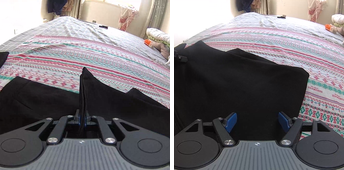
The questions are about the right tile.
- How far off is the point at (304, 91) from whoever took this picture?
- 18.0 cm
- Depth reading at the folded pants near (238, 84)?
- 19.0 cm
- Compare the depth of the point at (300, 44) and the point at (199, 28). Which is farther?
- The point at (199, 28)
